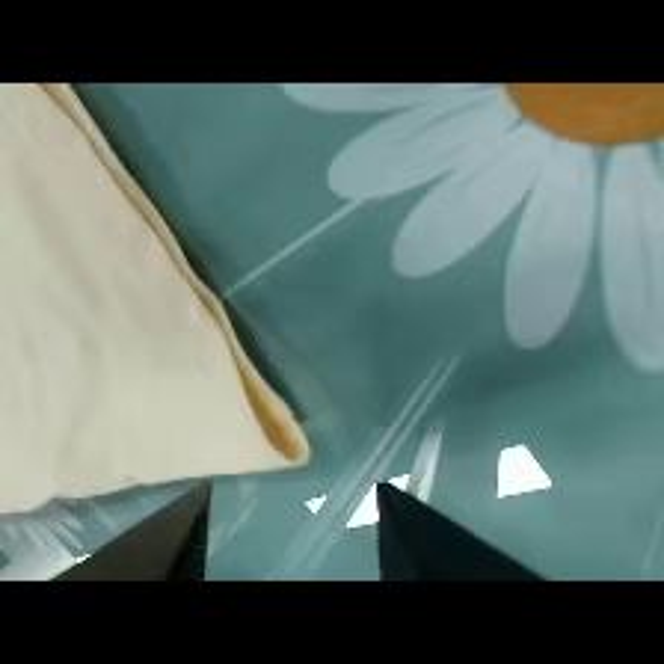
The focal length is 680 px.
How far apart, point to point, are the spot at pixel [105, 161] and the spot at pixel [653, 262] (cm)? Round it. approximately 13 centimetres
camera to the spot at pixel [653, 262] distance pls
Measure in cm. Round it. approximately 13 centimetres
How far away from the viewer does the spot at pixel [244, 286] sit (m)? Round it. approximately 0.19 metres
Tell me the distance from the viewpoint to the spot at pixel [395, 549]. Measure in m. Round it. approximately 0.17 metres
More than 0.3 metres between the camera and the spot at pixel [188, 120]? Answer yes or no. no
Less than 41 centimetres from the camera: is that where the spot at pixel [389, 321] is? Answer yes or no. yes
